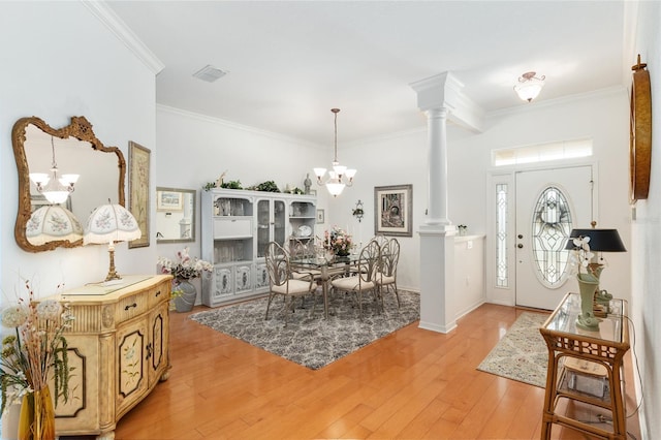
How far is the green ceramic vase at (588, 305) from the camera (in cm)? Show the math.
Edge pixels: (587, 272), (588, 330)
Real size ≈ 36.8 cm
Size in the image = √((588 − 587)² + (330 − 272)²) = 58 px
Focal length ≈ 330 px
Distance from the camera = focal length × real size / size in the image = 330 × 36.8 / 58 = 209.4 cm
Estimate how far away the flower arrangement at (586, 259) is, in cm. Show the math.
Edge pixels: (580, 236), (588, 281)
Real size ≈ 30.4 cm
Size in the image = √((588 − 580)² + (281 − 236)²) = 46 px
Distance from the camera = focal length × real size / size in the image = 330 × 30.4 / 46 = 218.1 cm
